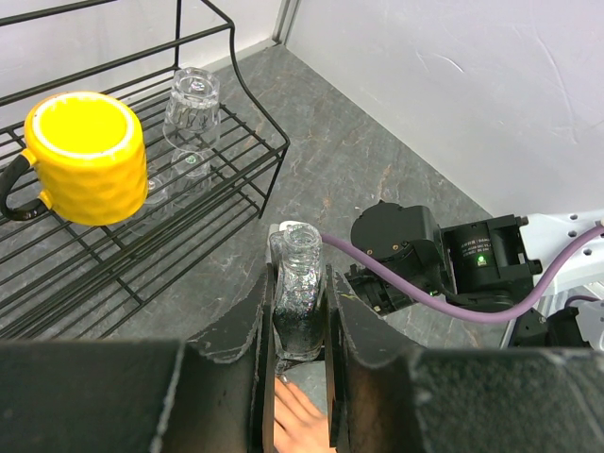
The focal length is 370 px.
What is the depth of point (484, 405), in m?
0.03
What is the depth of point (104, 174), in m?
0.29
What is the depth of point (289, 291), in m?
0.12
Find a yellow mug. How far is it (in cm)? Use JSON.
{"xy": [85, 151], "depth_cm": 27.9}
